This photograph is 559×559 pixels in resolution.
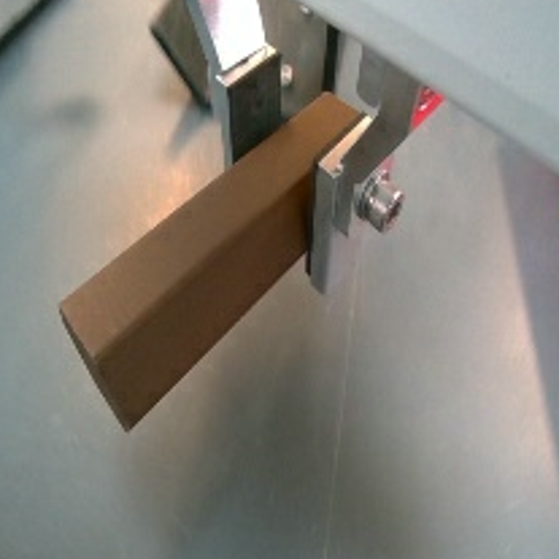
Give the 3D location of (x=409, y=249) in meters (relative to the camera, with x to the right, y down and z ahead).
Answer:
(0.063, -0.011, 0.206)

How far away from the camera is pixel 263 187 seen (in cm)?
13.3

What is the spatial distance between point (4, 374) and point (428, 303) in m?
0.18

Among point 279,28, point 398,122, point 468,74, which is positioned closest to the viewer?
point 468,74

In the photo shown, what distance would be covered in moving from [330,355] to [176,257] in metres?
0.08

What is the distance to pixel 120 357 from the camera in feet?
0.34

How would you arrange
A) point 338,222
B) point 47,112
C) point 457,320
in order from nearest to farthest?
point 338,222 < point 457,320 < point 47,112

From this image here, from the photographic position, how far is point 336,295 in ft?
0.63

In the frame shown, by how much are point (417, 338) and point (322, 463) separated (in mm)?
60

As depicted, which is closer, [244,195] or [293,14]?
[244,195]

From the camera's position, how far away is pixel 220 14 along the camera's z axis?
0.442 feet

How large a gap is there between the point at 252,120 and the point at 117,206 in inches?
3.88

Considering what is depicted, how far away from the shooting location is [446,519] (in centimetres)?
14.3

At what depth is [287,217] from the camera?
0.14 meters

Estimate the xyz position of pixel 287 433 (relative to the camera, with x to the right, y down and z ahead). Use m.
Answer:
(0.003, 0.044, 0.157)

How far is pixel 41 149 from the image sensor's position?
0.24m

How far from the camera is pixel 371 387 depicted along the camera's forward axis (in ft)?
0.55

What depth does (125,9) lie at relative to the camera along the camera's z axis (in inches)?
12.71

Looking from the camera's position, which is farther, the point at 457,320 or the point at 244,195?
the point at 457,320

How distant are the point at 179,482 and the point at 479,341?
13.0 cm

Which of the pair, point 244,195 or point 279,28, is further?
point 279,28

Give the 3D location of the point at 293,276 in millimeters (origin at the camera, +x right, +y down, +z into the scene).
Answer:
(6, -1, 195)

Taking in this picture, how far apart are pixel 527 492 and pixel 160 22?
24.2 cm
